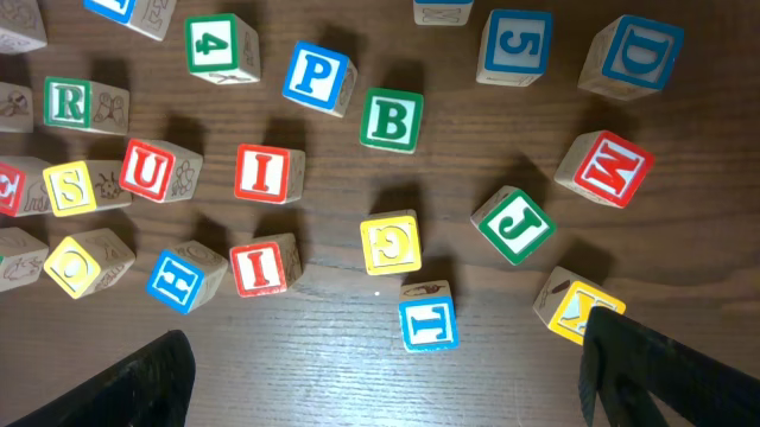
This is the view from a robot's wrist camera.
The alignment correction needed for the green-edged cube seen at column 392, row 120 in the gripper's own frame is 0.008 m right and 0.031 m up.
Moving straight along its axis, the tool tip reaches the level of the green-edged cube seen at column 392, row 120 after 0.132 m.
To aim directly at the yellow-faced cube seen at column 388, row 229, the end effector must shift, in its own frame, down.
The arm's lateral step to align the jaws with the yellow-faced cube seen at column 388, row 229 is 0.006 m right.
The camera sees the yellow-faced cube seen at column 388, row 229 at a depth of 0.208 m.
